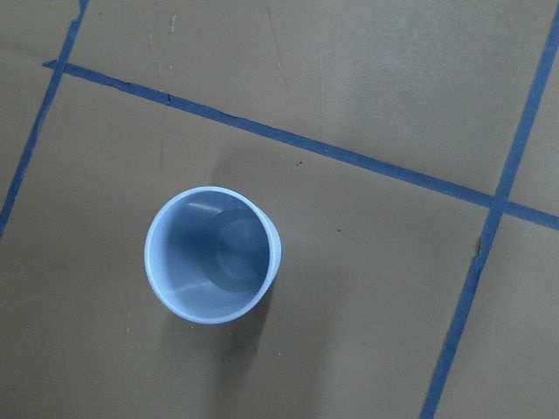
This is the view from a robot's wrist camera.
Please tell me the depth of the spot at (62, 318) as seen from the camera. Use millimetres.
352 millimetres.

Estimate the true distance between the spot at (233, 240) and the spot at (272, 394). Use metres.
0.127 metres.

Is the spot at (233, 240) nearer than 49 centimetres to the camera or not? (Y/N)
Y.

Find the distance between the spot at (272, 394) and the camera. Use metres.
0.325 metres.

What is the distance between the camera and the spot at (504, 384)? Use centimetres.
30.3 centimetres.

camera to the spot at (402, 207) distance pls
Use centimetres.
32.2 centimetres.

